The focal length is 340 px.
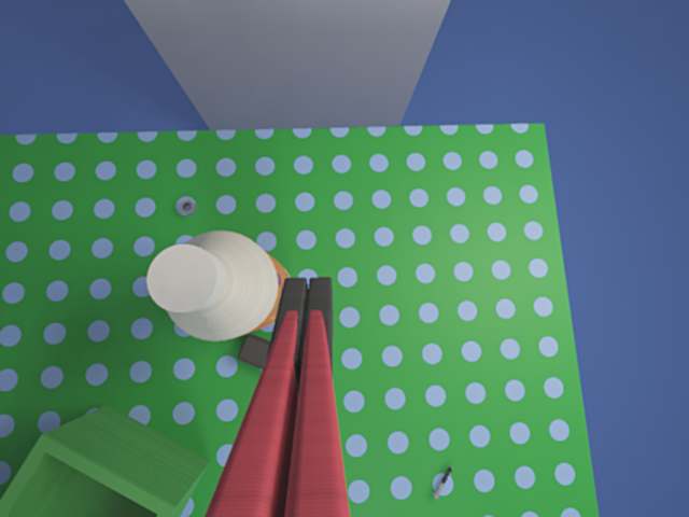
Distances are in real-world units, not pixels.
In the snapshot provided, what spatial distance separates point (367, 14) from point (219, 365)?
0.65 metres

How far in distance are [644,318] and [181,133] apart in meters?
1.38

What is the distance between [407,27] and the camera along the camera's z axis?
2.144 ft

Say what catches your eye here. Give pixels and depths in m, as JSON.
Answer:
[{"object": "plug", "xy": [254, 350], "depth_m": 0.287}, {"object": "nut", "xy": [186, 204], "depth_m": 0.314}, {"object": "bottle", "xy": [205, 280], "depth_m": 0.148}, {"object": "bolt", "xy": [443, 483], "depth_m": 0.291}]

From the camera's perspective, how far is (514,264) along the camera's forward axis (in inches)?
12.81

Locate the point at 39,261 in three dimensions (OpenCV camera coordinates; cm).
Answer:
(-27.5, 0.2, 30.3)

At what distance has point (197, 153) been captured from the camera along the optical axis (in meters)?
0.32

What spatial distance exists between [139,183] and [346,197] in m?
0.20

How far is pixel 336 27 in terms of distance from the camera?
0.65 m

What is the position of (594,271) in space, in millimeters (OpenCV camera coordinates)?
(807, 43, 1084)

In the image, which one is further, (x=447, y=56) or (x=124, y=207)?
(x=447, y=56)

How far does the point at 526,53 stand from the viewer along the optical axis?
1.18 metres

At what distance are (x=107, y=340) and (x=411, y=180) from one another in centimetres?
31.6

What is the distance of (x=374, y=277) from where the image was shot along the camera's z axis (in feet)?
1.04

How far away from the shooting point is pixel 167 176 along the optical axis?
320 millimetres

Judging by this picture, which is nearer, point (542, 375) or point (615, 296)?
point (542, 375)

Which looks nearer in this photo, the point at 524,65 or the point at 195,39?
the point at 195,39

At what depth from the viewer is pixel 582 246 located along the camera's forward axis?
109.4 centimetres
